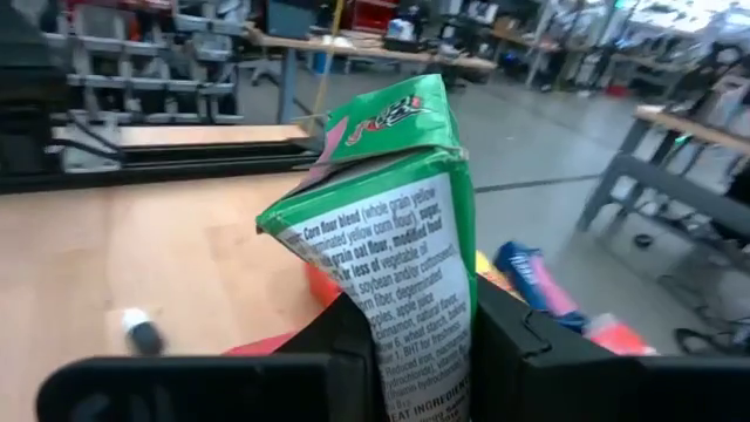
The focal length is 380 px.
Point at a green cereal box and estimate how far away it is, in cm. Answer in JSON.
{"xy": [373, 220], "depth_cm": 6.8}
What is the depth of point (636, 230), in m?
2.642
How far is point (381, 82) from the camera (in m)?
4.558
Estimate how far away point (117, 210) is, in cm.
42.3
